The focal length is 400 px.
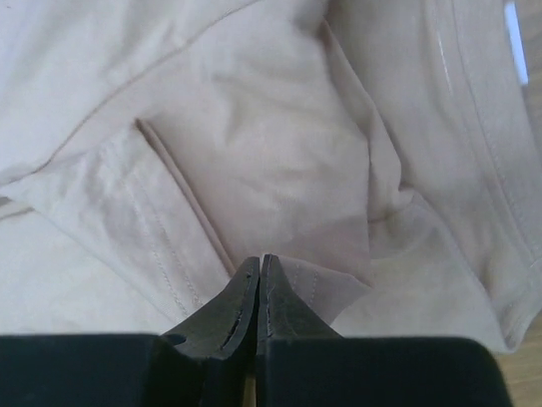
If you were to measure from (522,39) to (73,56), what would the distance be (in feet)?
0.701

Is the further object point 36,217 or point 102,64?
point 36,217

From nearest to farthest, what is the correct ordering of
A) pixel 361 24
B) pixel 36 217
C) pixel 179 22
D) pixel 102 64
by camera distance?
1. pixel 361 24
2. pixel 179 22
3. pixel 102 64
4. pixel 36 217

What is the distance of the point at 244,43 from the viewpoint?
0.176 metres

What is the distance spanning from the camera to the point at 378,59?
6.53 inches

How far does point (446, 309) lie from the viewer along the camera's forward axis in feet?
0.596

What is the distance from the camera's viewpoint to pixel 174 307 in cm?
21.3

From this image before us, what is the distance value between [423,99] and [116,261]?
0.175 m

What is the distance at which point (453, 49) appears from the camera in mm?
155

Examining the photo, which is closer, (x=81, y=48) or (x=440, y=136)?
(x=440, y=136)

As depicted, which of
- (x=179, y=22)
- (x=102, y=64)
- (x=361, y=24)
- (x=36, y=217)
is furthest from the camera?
(x=36, y=217)

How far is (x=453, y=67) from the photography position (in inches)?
6.18

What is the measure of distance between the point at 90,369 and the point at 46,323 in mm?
312

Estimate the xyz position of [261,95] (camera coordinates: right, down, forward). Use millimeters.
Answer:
(-5, -49, 182)

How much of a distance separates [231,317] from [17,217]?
0.249 metres

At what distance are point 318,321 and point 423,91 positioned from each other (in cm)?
11.9

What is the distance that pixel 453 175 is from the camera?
0.167 metres

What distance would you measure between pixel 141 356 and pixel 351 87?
159mm

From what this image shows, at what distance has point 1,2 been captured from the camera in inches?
8.90

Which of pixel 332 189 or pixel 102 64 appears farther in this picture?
pixel 102 64

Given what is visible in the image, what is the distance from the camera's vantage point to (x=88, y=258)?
0.257 metres

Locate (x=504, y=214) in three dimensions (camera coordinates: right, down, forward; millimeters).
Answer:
(99, 5, 164)

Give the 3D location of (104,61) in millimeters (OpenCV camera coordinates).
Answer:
(-87, -75, 209)
